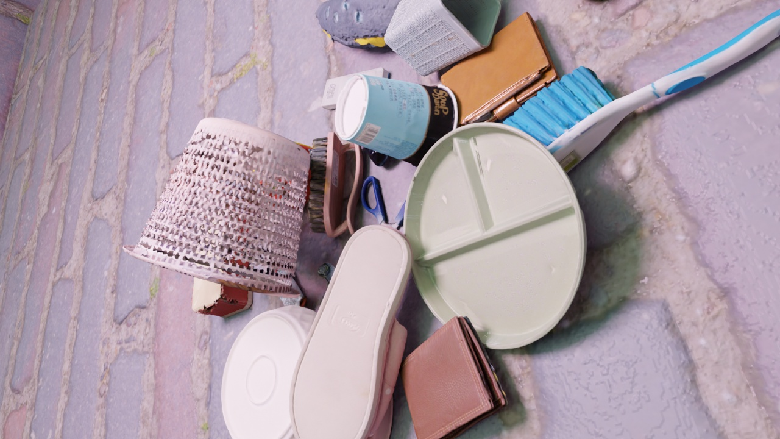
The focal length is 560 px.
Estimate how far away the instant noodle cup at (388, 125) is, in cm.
68.0
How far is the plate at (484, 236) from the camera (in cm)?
57.2
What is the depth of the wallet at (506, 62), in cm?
66.4
